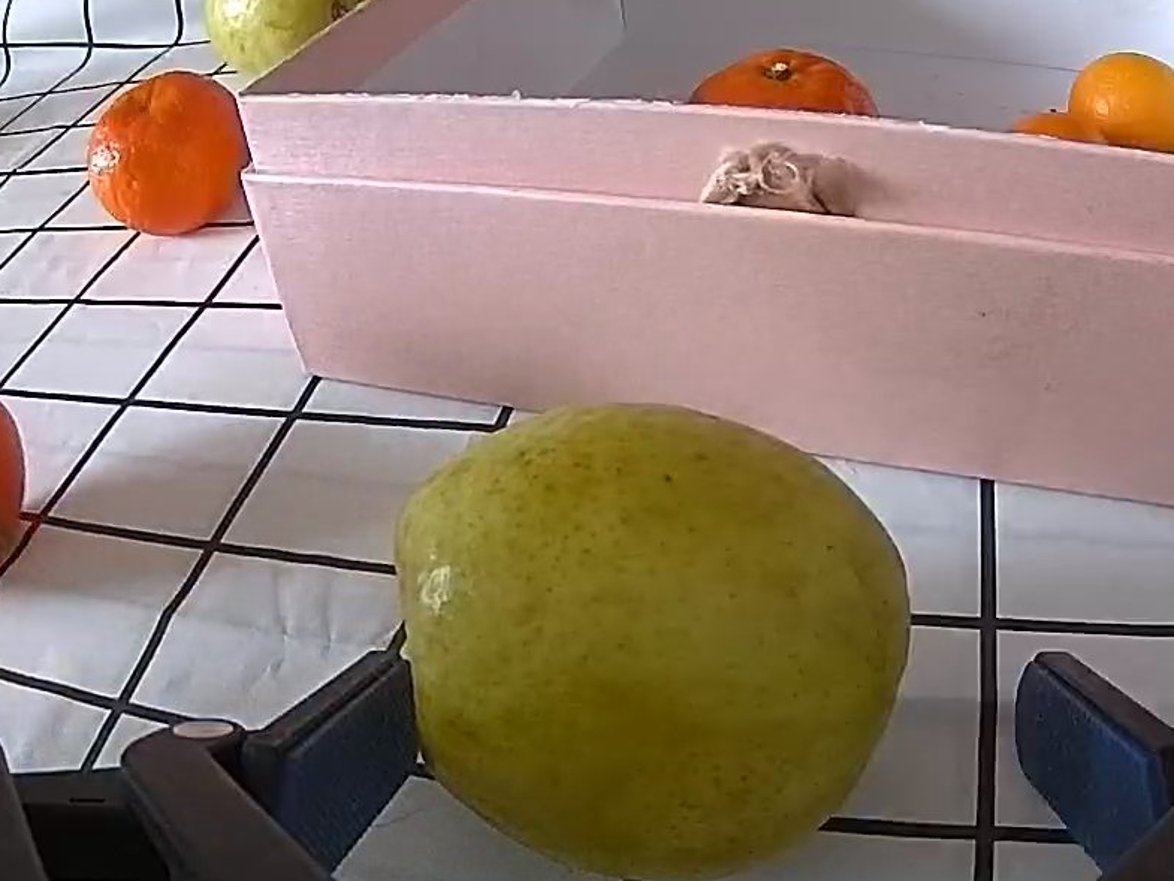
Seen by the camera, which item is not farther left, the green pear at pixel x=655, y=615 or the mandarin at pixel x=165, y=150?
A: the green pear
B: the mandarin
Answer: A
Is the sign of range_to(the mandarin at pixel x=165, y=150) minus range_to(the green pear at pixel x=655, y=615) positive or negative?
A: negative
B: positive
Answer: B
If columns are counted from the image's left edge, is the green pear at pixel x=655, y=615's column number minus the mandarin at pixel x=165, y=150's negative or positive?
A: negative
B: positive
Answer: B
